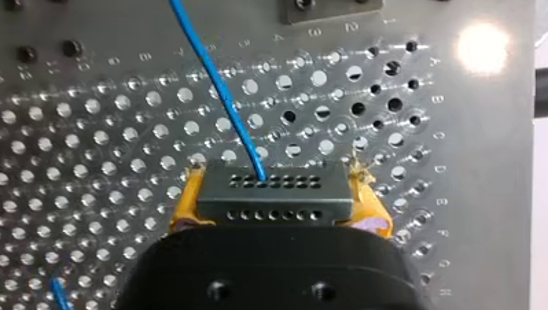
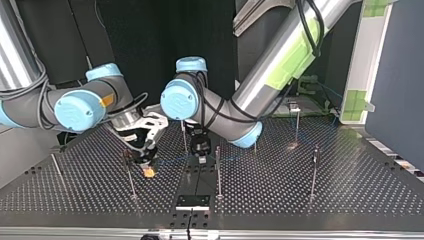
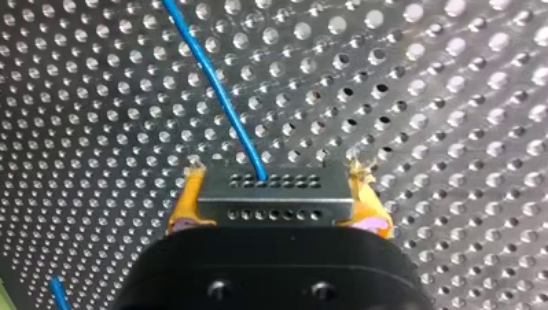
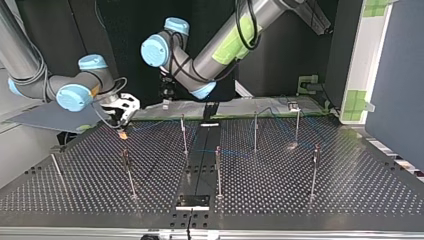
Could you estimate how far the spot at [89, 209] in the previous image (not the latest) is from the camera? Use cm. 37.7 cm
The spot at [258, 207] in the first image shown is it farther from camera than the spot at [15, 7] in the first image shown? no
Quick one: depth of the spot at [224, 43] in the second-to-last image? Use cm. 25.6 cm
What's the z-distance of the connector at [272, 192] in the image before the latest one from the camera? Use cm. 11.0 cm
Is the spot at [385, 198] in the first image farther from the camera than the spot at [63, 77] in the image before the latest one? no
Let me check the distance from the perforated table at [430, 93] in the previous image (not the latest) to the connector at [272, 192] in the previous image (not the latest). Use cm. 15.4 cm
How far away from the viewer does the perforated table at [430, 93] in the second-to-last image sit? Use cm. 22.9 cm
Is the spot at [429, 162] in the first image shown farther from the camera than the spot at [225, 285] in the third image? yes
